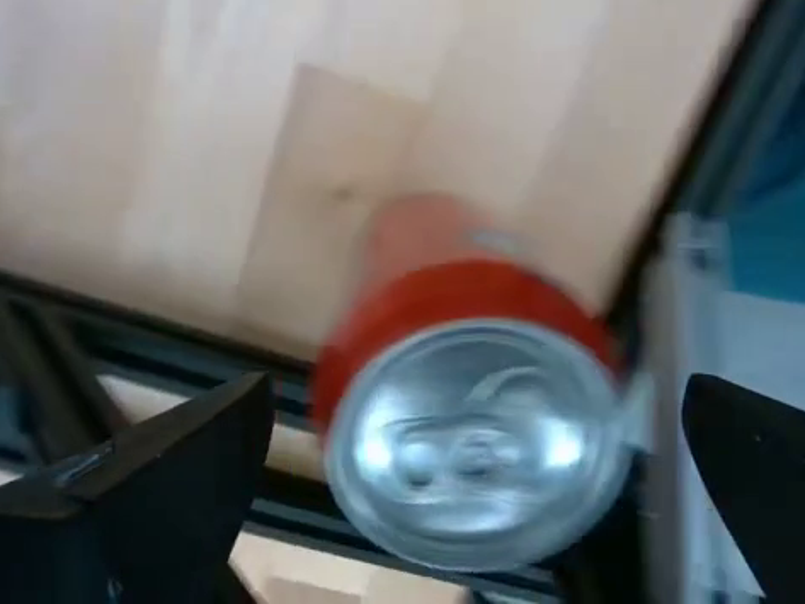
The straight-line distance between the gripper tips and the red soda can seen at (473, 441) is 12 millimetres.
